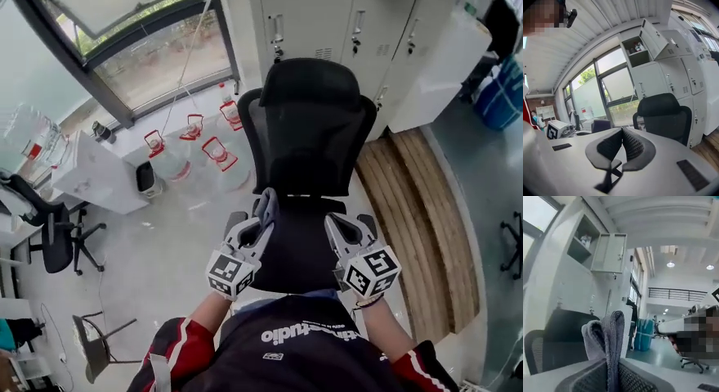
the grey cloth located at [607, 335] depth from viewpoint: 9 cm
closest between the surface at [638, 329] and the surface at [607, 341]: The surface at [607, 341]
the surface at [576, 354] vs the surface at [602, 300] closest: The surface at [576, 354]
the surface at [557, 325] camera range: 39 cm
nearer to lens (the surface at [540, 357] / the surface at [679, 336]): The surface at [679, 336]
